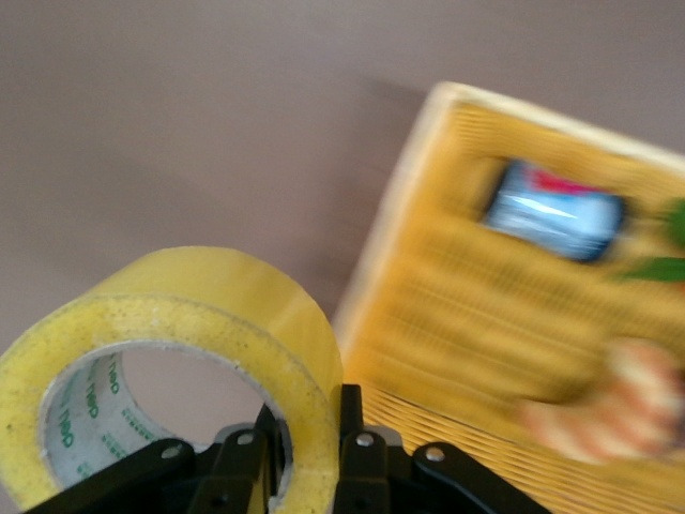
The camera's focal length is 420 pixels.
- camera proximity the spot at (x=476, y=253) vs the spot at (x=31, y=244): the spot at (x=476, y=253)
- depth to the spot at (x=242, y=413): 395 millimetres
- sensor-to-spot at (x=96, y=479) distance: 100 millimetres
